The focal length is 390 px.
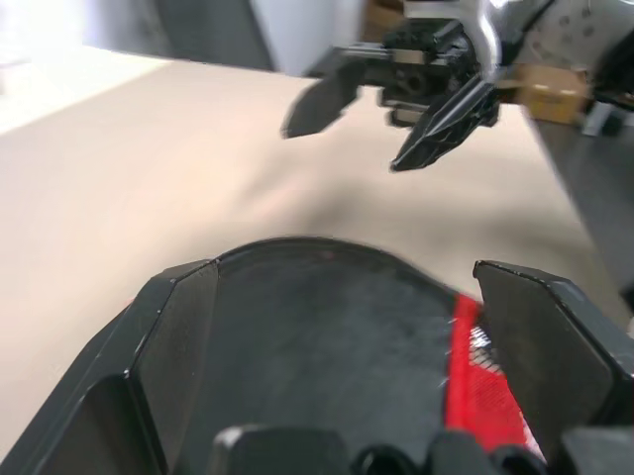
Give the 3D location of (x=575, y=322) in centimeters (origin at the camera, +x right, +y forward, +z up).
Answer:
(4.5, 6.7, -1.4)

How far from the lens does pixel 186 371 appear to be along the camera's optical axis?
7.7 centimetres

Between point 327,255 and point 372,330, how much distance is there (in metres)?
0.069

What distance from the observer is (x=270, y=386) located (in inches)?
8.17

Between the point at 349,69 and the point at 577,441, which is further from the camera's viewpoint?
the point at 349,69

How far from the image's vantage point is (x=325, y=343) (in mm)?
230

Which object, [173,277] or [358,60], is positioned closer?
[173,277]

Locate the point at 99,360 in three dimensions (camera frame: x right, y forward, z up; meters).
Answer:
(-0.033, 0.060, -0.018)

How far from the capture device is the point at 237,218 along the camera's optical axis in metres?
0.338

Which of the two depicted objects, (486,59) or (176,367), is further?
(486,59)

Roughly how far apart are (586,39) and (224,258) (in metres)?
0.279

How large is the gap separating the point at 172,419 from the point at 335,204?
29.5 cm

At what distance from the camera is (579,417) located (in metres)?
0.064

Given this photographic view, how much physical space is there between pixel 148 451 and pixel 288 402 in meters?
0.146

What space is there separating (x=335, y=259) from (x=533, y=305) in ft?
0.672

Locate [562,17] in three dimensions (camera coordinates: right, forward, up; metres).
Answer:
(0.157, 0.244, 0.143)

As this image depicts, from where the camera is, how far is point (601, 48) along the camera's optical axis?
24.7cm

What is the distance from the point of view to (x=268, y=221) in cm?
33.5

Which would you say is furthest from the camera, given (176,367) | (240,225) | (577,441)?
(240,225)

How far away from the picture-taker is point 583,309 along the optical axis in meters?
0.069

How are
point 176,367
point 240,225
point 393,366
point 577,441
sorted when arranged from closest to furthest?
point 577,441 < point 176,367 < point 393,366 < point 240,225

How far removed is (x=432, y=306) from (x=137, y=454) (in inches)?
8.45

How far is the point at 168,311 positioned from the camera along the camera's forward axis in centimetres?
7.0
